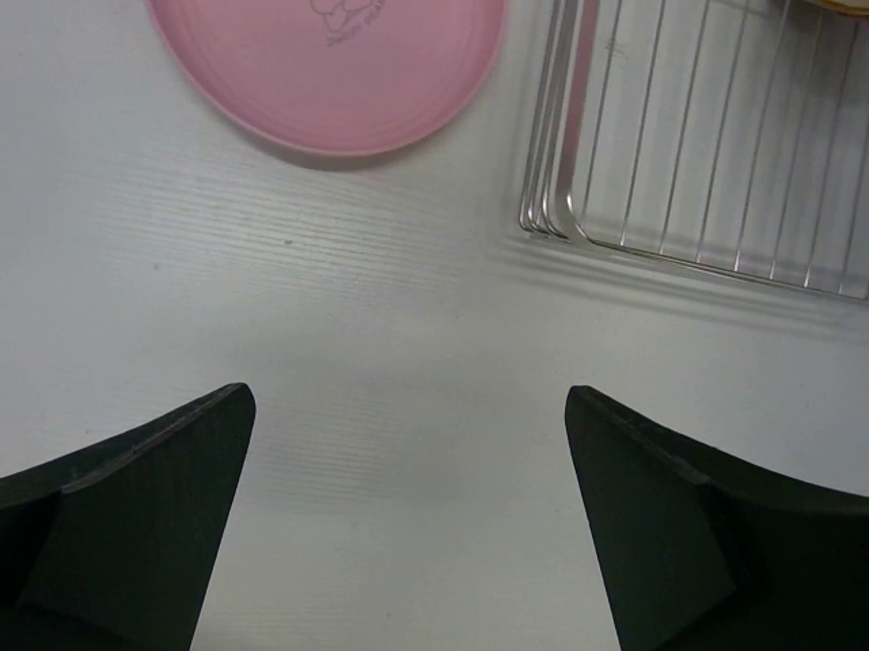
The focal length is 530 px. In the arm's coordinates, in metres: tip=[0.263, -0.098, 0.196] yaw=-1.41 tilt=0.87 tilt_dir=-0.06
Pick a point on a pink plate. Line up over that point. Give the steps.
Pink plate: at (327, 69)
Spot straight below the gripper: (344, 349)
Error right in the picture: about -0.011 m
Error up in the picture: about 0.166 m
Picture right, in the arm's axes = (cos(yaw), sin(yaw)) = (cos(-1.41), sin(-1.41)) = (0.160, -0.987)
Picture up, in the arm's axes = (-sin(yaw), cos(yaw)) = (0.987, 0.160)
Move = error right * picture right + error up * picture up = -0.011 * (0.160, -0.987) + 0.166 * (0.987, 0.160) = (0.162, 0.037) m
New position = tip + move = (0.263, -0.098) + (0.162, 0.037) = (0.425, -0.061) m
Distance to move = sqrt(0.162^2 + 0.037^2) = 0.166 m
Lined up before moving (within 0.02 m)? 0.166 >= 0.02, so no
